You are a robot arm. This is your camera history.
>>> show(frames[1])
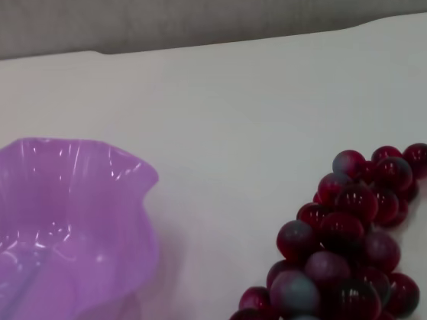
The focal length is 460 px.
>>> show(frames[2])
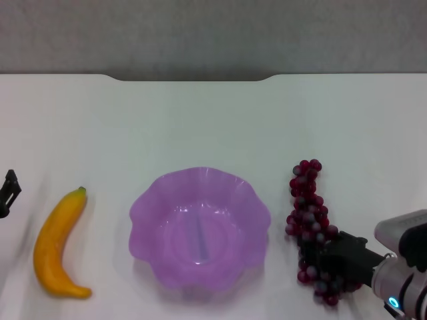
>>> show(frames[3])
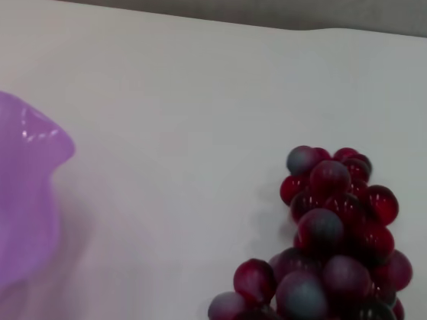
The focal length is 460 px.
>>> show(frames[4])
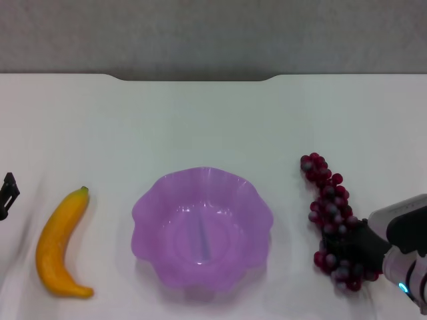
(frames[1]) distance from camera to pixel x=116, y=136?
424 millimetres
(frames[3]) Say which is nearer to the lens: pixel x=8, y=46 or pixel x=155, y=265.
pixel x=155, y=265
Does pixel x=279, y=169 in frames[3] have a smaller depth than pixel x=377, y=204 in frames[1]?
no
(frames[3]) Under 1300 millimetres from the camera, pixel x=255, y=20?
yes
